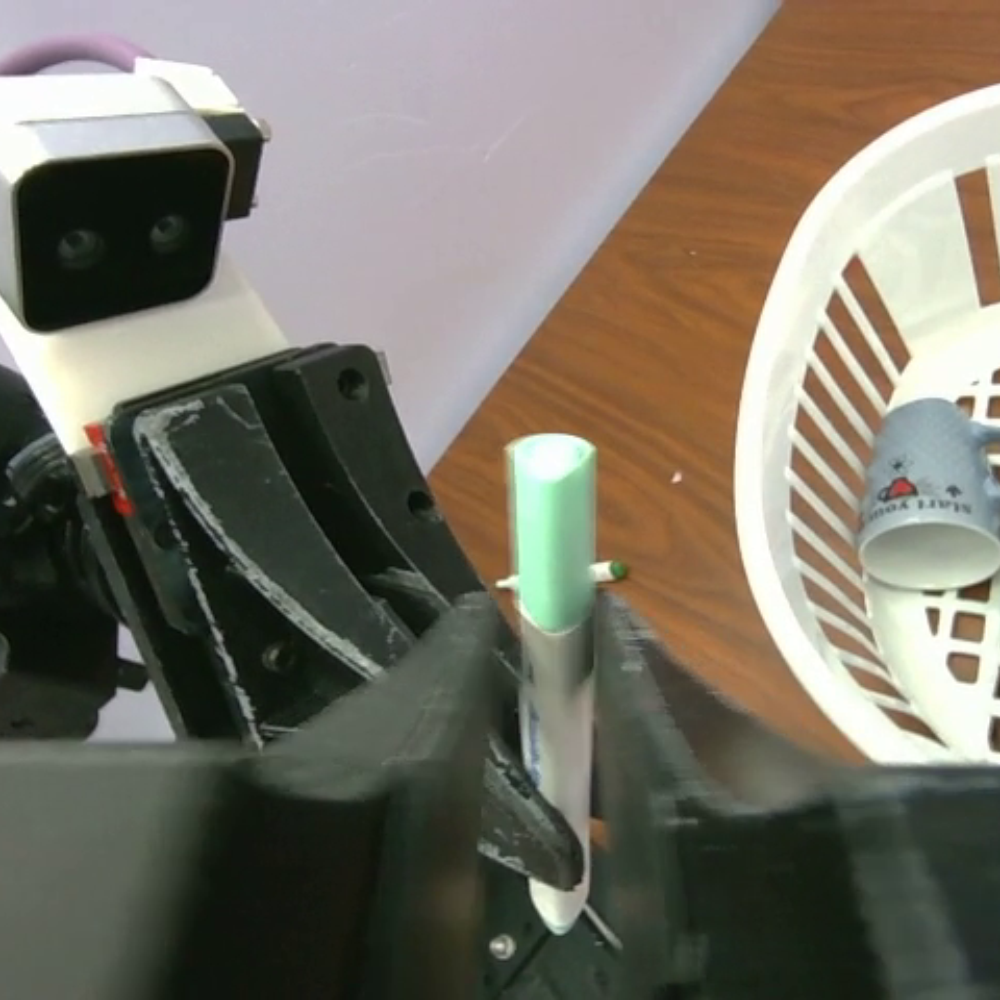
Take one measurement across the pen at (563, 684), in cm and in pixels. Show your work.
Actual size ≈ 1.2 cm
Opposite edges: (523, 684), (592, 684)
Size in pixels = 592 − 523 = 69 px
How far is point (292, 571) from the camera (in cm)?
16.5
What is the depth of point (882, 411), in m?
0.463
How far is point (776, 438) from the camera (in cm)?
37.3
